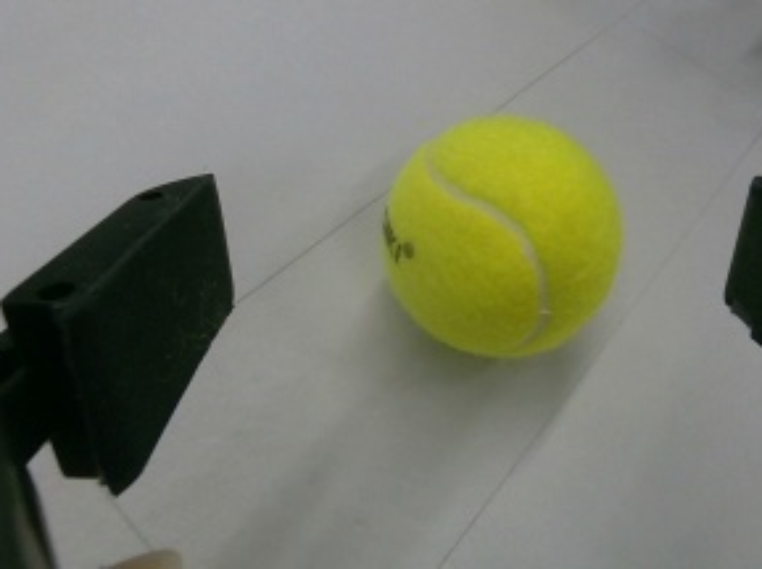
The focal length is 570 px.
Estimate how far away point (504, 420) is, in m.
0.167
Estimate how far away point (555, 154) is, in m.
0.141
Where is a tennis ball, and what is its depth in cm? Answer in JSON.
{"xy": [502, 217], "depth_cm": 13.3}
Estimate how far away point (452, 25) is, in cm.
27.1
